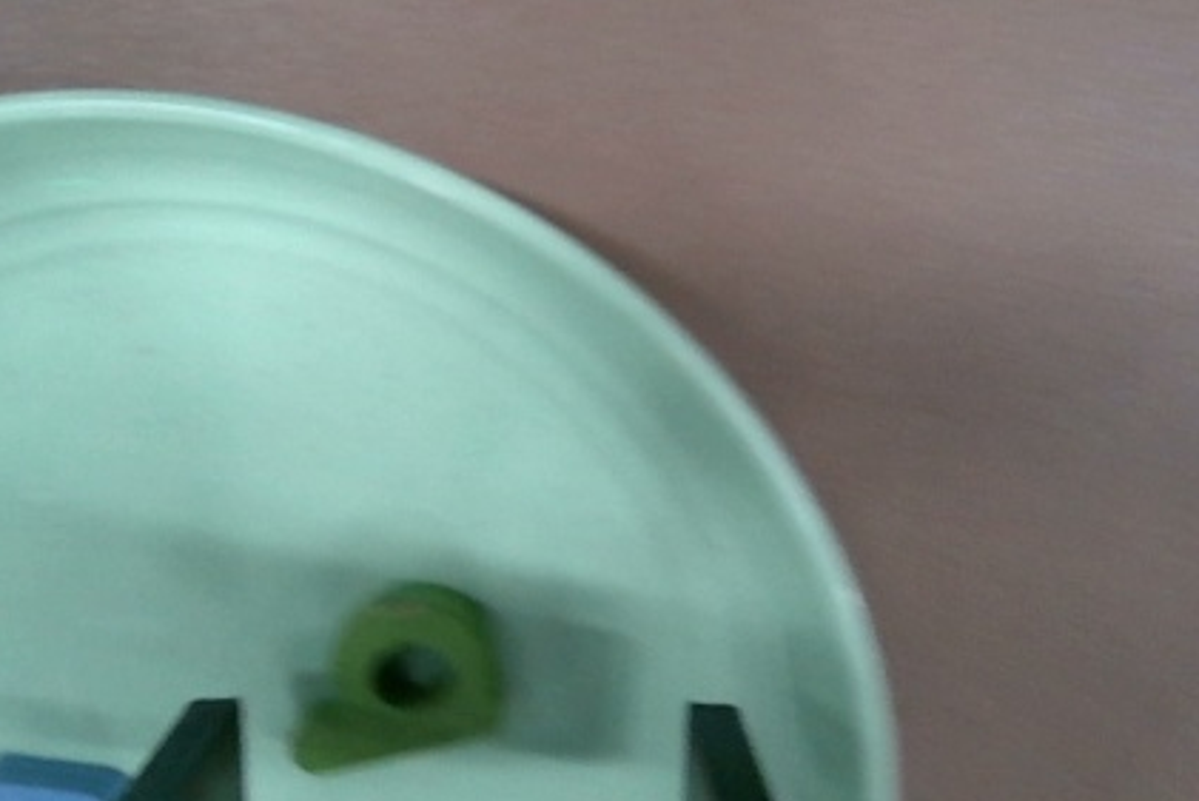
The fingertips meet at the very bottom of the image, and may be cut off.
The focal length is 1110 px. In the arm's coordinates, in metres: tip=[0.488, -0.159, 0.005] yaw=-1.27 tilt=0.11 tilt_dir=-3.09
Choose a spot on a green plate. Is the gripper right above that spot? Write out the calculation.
Green plate: pixel (38, 411)
Going straight down, the gripper lands at: (466, 759)
Gap right in the picture: about -0.061 m
Gap up in the picture: about 0.058 m
Picture right, in the arm's axes = (cos(yaw), sin(yaw)) = (cos(-1.27), sin(-1.27)) = (0.296, -0.955)
Picture up, in the arm's axes = (-sin(yaw), cos(yaw)) = (0.955, 0.296)
Move = gap right * picture right + gap up * picture up = -0.061 * (0.296, -0.955) + 0.058 * (0.955, 0.296) = (0.037, 0.075) m
Target = tip + move = (0.488, -0.159) + (0.037, 0.075) = (0.525, -0.084) m
Distance to move = sqrt(0.037^2 + 0.075^2) = 0.084 m
Lined up (within 0.02 m)? 0.084 >= 0.02, so no
